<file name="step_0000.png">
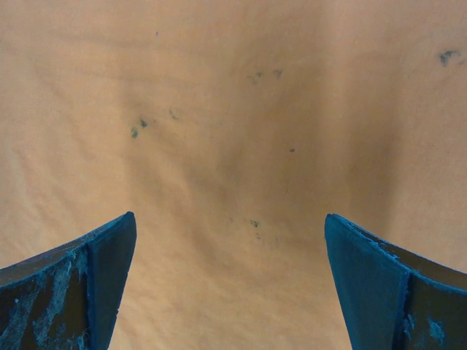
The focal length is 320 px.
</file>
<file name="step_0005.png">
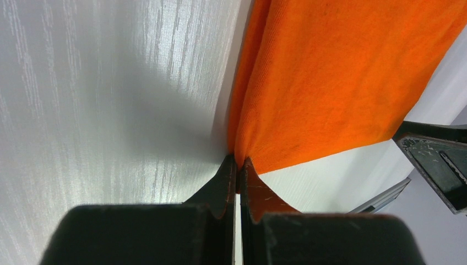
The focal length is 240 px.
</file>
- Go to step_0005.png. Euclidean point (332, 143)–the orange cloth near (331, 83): 7 cm
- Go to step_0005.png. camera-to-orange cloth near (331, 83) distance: 15 cm
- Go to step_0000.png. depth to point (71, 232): 23 cm
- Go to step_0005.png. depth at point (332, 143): 20 cm
